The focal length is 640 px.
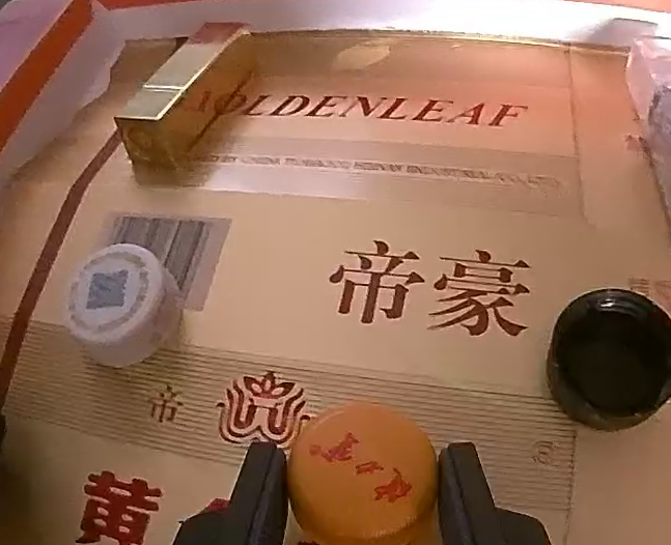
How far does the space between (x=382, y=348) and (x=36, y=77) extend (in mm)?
162

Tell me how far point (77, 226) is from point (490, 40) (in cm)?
15.1

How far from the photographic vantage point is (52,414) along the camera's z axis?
0.500ft

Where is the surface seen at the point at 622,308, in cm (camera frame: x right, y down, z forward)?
(6.3, 0.8, 13.1)

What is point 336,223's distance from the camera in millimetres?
170

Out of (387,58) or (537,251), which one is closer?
(537,251)

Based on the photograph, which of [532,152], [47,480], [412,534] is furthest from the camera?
[532,152]

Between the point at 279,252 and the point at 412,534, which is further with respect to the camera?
the point at 279,252

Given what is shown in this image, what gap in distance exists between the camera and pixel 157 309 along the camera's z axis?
150 millimetres

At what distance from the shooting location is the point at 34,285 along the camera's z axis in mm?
175

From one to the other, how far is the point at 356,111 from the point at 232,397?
0.327ft

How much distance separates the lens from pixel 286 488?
12.0cm

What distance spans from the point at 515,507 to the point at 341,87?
14.3cm

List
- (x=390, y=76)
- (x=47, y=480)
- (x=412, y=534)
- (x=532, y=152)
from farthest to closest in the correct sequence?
(x=390, y=76), (x=532, y=152), (x=47, y=480), (x=412, y=534)

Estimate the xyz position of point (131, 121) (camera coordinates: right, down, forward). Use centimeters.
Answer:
(-6.2, -4.6, 18.3)

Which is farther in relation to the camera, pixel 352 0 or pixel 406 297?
pixel 352 0

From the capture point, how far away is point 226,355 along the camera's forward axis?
15.3 centimetres

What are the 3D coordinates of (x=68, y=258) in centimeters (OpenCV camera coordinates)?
(-7.9, -0.5, 17.8)

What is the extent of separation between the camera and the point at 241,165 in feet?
0.623

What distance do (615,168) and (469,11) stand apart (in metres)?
0.078

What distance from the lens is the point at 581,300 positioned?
0.438 feet

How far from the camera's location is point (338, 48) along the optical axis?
0.726ft

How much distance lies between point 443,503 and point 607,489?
1.64 inches
